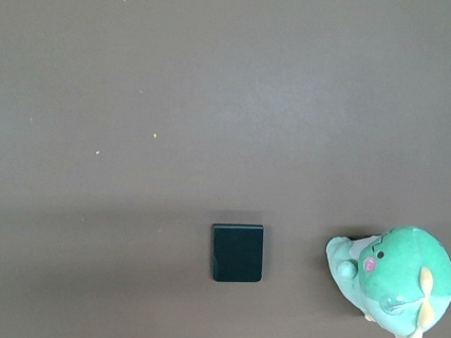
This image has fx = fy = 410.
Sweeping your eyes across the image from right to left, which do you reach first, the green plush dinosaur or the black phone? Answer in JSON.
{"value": "the green plush dinosaur"}
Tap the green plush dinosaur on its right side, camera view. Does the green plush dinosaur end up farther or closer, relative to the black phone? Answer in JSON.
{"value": "closer"}
